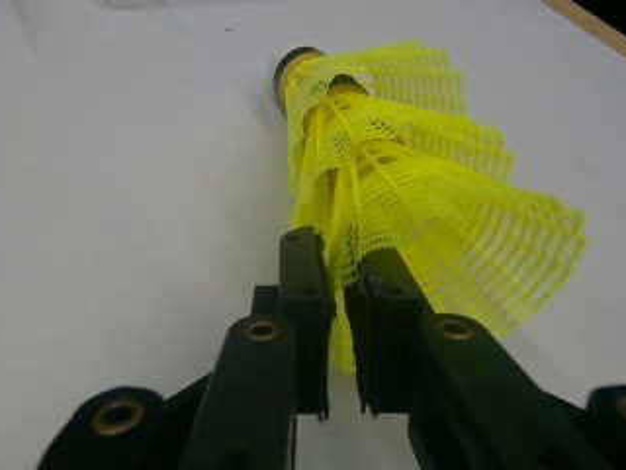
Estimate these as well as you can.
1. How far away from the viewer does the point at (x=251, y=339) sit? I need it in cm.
6.7 cm
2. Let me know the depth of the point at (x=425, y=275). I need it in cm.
12.6 cm
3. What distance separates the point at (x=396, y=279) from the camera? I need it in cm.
8.1 cm
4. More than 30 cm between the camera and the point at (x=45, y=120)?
nope
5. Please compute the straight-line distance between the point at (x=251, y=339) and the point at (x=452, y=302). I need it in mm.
82 mm
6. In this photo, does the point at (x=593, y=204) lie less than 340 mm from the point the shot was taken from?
yep
